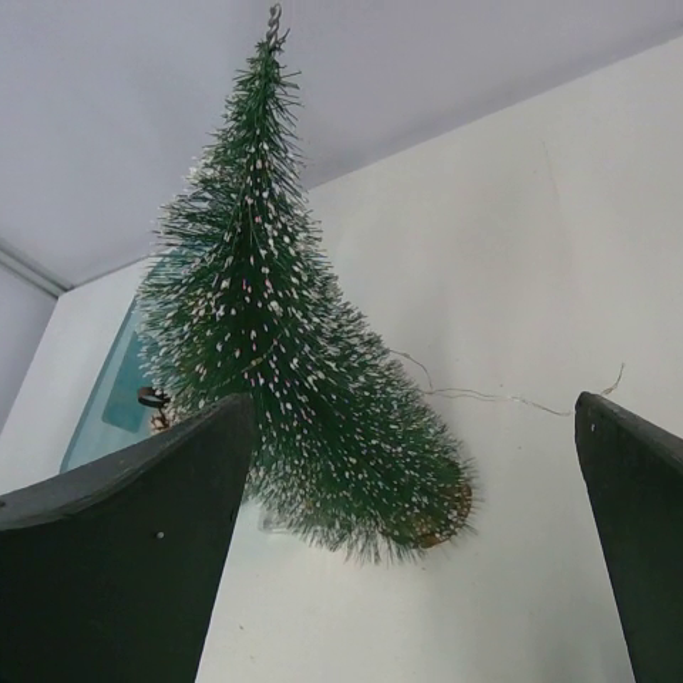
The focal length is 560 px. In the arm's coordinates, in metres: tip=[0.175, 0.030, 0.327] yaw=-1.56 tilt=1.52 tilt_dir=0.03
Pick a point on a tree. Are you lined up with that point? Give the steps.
Tree: at (357, 463)
Where the gripper would land if lowered vertically: (619, 610)
Gap right in the image ~ -0.077 m
Gap up in the image ~ 0.036 m
Image right, in the arm's axes = (cos(yaw), sin(yaw)) = (cos(-1.56), sin(-1.56)) = (0.011, -1.000)
Image up, in the arm's axes = (-sin(yaw), cos(yaw)) = (1.000, 0.011)
Move = gap right * image right + gap up * image up = -0.077 * (0.011, -1.000) + 0.036 * (1.000, 0.011) = (0.035, 0.077) m
New position = tip + move = (0.175, 0.030) + (0.035, 0.077) = (0.210, 0.107) m
Distance to move = sqrt(0.035**2 + 0.077**2) = 0.085 m
Lined up (within 0.02 m)? 0.085 >= 0.02, so no
